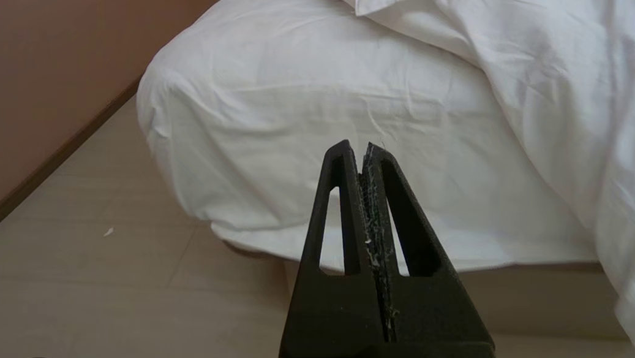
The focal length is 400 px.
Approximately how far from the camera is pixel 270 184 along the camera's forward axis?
0.523m

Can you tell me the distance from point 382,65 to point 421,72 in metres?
0.047

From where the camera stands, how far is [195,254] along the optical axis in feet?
3.228

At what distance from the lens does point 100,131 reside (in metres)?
1.484

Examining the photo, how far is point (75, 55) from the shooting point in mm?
1390

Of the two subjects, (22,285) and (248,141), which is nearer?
(248,141)

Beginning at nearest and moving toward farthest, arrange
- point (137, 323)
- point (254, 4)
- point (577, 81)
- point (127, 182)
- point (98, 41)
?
point (577, 81)
point (254, 4)
point (137, 323)
point (127, 182)
point (98, 41)

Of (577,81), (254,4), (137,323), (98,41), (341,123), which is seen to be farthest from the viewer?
(98,41)

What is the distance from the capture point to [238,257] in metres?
0.967

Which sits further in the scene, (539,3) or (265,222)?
(265,222)

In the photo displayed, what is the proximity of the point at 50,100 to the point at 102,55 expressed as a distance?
330 millimetres

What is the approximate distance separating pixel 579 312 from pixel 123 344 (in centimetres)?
85.4

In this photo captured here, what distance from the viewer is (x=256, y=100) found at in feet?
1.614

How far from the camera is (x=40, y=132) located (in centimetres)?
125.5

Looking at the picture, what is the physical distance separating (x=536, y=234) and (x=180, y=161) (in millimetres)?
492

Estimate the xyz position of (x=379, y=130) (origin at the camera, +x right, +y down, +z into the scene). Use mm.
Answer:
(75, -59, 475)

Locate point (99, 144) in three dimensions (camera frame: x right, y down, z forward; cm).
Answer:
(-76.7, -12.2, 141.3)

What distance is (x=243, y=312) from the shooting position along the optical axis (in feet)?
2.767

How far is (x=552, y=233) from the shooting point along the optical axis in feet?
1.635

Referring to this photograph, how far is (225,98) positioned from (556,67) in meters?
0.369

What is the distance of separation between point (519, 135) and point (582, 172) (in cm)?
7.1

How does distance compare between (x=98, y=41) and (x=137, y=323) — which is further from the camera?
(x=98, y=41)

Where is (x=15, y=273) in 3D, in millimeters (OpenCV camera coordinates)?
(-716, 223, 961)
